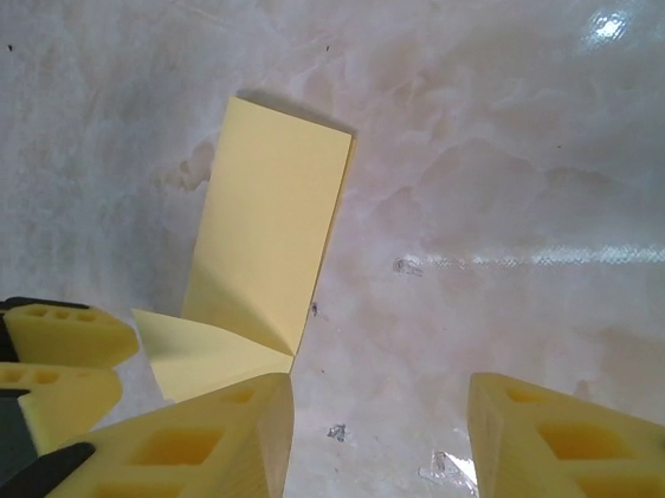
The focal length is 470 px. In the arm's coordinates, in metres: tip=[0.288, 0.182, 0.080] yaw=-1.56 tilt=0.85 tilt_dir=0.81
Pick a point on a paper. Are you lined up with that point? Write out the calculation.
Paper: pixel (279, 166)
Spot straight below the gripper: (521, 345)
Offset right in the image ≈ -0.118 m
Offset up in the image ≈ 0.074 m
Image right, in the arm's axes = (cos(yaw), sin(yaw)) = (cos(-1.56), sin(-1.56)) = (0.011, -1.000)
Image up, in the arm's axes = (-sin(yaw), cos(yaw)) = (1.000, 0.011)
Move = offset right * image right + offset up * image up = -0.118 * (0.011, -1.000) + 0.074 * (1.000, 0.011) = (0.073, 0.119) m
Goal = tip + move = (0.288, 0.182) + (0.073, 0.119) = (0.361, 0.301) m
Distance to move = sqrt(0.073^2 + 0.119^2) = 0.140 m
Lined up (within 0.02 m)? 0.140 >= 0.02, so no
